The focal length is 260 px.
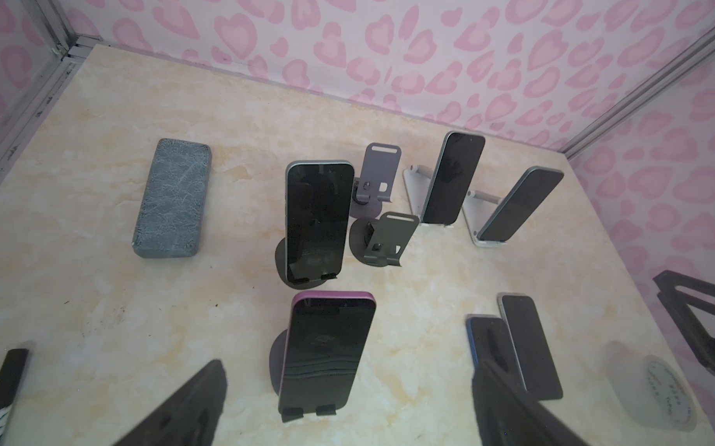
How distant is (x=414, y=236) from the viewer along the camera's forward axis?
46.7 centimetres

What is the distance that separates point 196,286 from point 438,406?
34.6cm

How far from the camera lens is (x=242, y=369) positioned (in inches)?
11.73

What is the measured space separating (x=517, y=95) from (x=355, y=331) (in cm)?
67.5

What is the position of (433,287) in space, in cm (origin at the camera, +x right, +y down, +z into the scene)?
(12.2, 10.0, 42.9)

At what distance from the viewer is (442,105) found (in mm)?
647

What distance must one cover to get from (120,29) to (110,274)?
44.0cm

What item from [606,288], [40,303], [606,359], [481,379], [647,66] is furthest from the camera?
[647,66]

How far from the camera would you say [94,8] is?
43.3 centimetres

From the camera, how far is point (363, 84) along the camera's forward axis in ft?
1.929

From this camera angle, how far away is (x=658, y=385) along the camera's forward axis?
0.434 m

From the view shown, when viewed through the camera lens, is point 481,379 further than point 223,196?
No

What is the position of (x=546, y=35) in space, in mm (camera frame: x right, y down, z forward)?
(373, -347, 531)

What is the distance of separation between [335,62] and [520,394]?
23.35 inches

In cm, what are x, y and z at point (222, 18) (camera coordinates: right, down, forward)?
(-24.1, -34.1, 46.1)

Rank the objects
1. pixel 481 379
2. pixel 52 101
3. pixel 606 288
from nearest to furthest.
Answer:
1. pixel 481 379
2. pixel 52 101
3. pixel 606 288

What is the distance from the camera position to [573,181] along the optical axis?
2.362 ft

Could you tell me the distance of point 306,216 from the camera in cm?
27.6

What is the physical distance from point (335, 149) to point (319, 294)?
0.351 m

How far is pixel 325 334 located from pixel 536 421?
175 mm

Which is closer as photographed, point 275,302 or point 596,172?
point 275,302

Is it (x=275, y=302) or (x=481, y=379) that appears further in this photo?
(x=275, y=302)

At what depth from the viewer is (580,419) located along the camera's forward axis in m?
0.404
